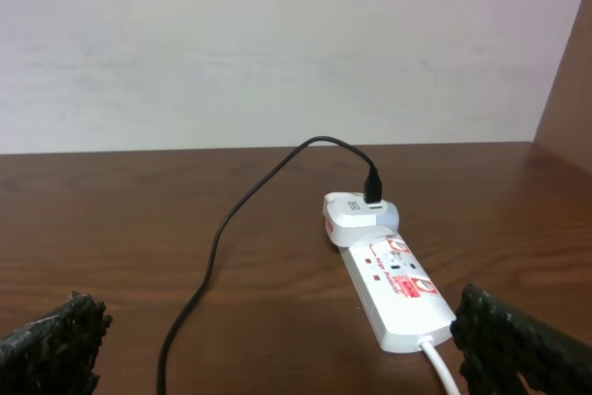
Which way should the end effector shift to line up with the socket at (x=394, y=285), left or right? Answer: It's right for the socket at (x=394, y=285).
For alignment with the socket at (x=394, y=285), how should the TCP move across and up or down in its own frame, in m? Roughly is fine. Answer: To center the socket at (x=394, y=285) on the tool axis, the gripper moves 0.10 m to the right and 0.12 m down.
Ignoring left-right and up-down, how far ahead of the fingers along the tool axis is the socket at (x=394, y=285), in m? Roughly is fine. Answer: Estimated 0.17 m.
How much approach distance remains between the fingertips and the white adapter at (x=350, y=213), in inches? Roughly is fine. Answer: Something like 9 in.
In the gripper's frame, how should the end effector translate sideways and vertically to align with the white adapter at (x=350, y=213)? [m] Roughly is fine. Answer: Move 0.08 m to the right and 0.09 m down.
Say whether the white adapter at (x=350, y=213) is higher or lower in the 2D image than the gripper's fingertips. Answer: In the 2D image, the white adapter at (x=350, y=213) appears higher than the gripper's fingertips.
